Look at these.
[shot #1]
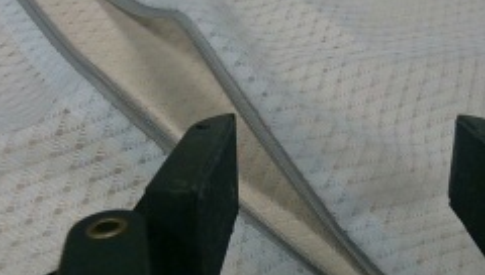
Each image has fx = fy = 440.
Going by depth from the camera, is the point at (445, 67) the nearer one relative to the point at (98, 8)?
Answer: yes
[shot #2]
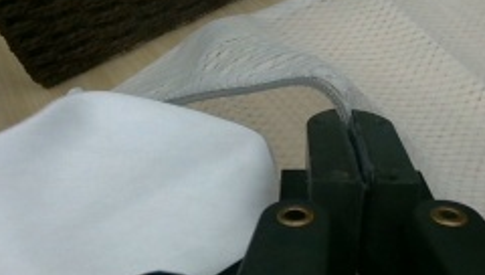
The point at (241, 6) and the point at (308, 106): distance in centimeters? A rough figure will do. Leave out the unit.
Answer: 11
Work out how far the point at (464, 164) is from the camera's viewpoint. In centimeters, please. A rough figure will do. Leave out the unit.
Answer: 24
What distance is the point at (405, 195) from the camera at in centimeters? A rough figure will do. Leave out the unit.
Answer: 8
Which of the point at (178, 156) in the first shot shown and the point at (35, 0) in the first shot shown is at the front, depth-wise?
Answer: point at (178, 156) in the first shot shown
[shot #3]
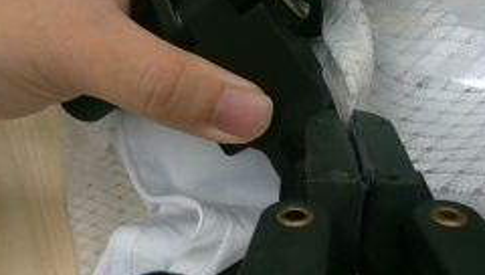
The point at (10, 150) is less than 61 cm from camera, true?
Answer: yes
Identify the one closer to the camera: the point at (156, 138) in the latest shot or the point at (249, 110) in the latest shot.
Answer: point at (249, 110) in the latest shot
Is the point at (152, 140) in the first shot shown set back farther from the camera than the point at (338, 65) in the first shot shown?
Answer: no
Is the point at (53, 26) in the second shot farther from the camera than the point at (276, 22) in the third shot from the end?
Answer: yes
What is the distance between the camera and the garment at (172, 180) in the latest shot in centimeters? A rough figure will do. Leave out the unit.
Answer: 22
